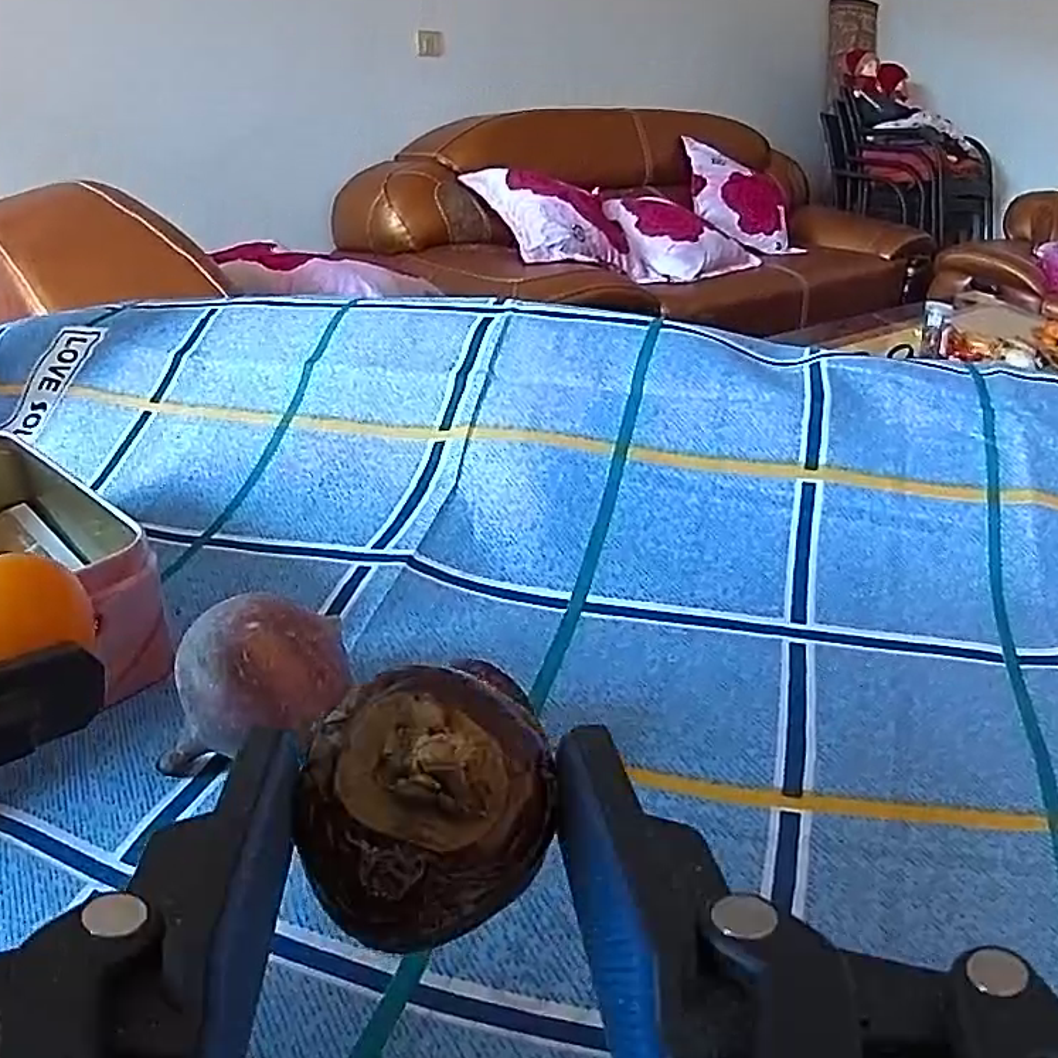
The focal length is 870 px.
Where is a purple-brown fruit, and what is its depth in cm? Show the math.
Location: (255, 663)
Opposite edges: (178, 695), (342, 645)
Span in pixels = √((342 − 178)² + (695 − 645)²) = 171 px
True span ≈ 4.5 cm
Distance from the camera = focal length × true span ÷ span in pixels = 870 × 4.5 ÷ 171 = 22.9 cm
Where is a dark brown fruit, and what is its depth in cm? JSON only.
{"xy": [428, 798], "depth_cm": 10.7}
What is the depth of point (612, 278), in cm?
205.6
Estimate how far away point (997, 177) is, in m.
3.096
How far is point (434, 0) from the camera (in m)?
2.436
